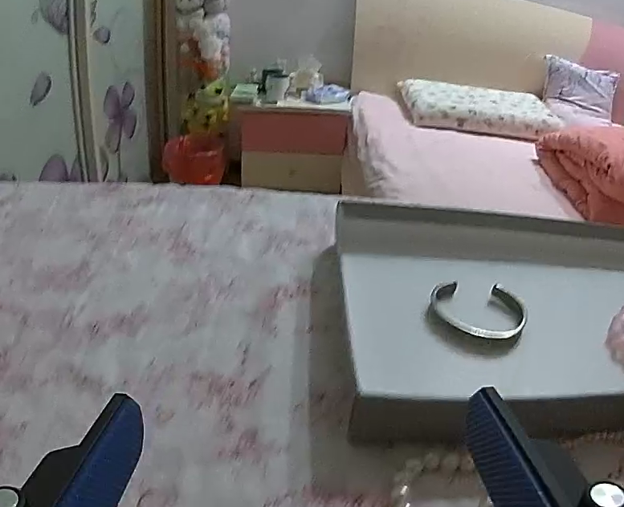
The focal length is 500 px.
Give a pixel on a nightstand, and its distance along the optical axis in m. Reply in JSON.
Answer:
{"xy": [295, 139], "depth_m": 1.996}

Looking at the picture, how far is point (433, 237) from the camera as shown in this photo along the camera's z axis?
38.6cm

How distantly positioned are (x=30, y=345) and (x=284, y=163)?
1835mm

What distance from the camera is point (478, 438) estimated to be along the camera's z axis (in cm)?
10.2

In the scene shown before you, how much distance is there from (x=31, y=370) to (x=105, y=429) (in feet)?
0.643

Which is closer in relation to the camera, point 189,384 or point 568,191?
point 189,384

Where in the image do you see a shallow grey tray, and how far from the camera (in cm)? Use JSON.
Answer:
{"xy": [548, 412], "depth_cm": 21.1}

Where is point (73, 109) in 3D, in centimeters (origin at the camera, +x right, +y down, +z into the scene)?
(-73.9, -45.3, 137.1)

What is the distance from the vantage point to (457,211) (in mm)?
385

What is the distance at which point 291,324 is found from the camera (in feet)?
0.984

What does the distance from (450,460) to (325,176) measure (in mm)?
1898

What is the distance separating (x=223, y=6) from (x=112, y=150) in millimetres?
778

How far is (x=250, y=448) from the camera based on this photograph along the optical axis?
0.216 metres

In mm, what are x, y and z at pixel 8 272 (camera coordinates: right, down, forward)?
(-230, 13, 326)

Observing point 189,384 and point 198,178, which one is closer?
point 189,384

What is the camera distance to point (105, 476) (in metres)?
0.084

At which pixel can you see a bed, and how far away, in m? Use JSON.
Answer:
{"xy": [467, 156], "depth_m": 1.560}

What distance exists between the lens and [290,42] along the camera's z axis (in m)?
2.117

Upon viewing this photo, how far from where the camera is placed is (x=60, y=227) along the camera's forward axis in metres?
0.390

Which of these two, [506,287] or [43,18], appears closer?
[506,287]

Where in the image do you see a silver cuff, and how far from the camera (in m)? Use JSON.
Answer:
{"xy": [477, 310], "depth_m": 0.322}
